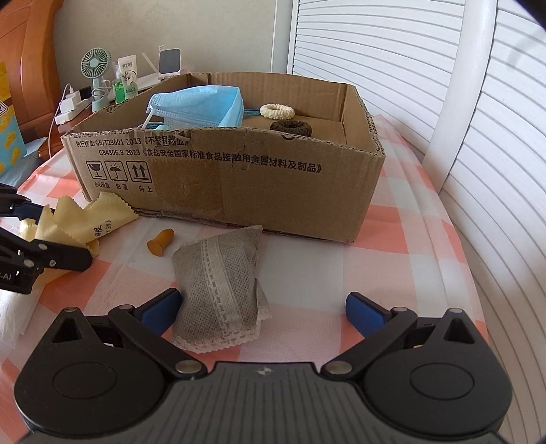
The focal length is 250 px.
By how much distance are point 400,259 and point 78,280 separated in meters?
0.247

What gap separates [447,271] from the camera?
0.166 metres

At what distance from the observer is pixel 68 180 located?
246mm

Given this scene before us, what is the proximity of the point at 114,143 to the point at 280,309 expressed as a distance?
16.3cm

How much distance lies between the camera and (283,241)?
0.617ft

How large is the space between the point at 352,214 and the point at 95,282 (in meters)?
0.188

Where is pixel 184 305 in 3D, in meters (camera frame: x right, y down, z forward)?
(-0.041, 0.037, 0.126)

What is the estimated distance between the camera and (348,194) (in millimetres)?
149

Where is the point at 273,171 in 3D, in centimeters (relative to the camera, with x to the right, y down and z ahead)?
(0.6, -3.8, 15.0)

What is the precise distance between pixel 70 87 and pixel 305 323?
0.928 metres

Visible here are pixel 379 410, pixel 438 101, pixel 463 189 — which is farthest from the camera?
pixel 438 101

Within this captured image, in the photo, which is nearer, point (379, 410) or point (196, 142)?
point (379, 410)

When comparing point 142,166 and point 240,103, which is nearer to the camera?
point 142,166

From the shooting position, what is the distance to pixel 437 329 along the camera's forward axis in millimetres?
67

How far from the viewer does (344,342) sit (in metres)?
0.133

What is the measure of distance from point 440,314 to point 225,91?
0.275 metres

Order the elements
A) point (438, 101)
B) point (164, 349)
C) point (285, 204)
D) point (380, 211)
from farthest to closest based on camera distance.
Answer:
point (438, 101), point (380, 211), point (285, 204), point (164, 349)

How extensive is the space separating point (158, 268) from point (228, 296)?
7.0 cm

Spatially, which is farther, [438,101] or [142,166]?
[438,101]

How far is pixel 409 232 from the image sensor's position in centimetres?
19.6

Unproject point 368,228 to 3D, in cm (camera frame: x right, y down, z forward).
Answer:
(8.7, -0.5, 19.7)

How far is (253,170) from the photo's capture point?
0.152 m

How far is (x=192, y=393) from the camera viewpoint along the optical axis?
0.155 ft
